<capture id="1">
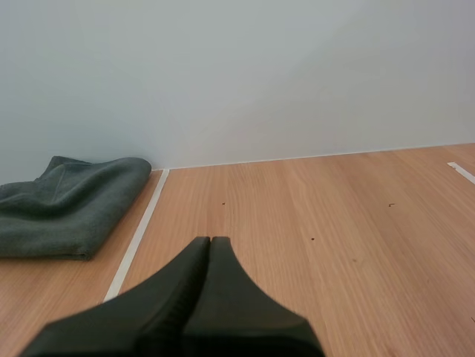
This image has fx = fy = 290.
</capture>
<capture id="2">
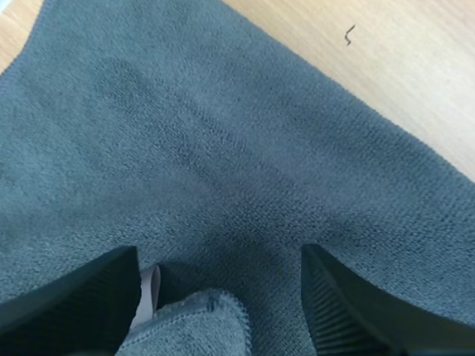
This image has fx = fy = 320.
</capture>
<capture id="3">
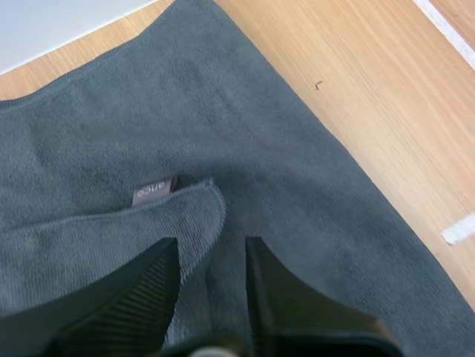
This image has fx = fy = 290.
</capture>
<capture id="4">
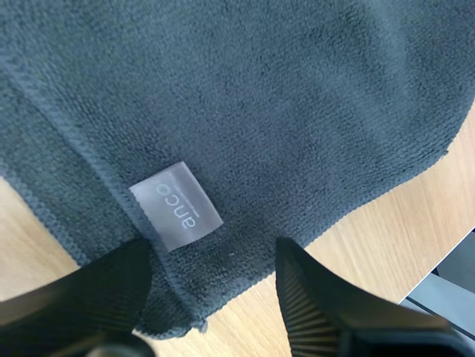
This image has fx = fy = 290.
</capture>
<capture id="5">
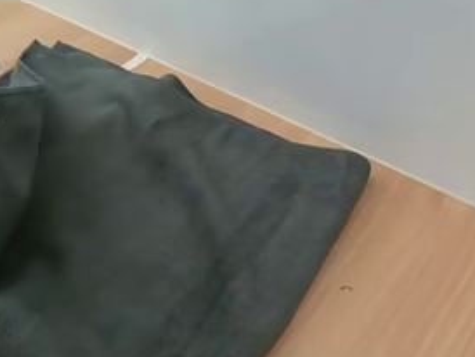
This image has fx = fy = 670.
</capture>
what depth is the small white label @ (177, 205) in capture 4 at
3.7 in.
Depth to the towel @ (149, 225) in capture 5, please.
20.9 in.
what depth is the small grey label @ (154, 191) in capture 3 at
8.6 in.
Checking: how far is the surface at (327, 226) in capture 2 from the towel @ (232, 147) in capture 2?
2.2 in.
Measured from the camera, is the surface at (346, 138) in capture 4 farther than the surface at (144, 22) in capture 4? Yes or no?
Yes.
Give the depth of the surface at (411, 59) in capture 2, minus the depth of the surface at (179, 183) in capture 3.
-3.1 in.
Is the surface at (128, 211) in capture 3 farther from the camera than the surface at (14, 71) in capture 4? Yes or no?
Yes.
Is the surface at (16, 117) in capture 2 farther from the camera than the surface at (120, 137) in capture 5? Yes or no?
No.
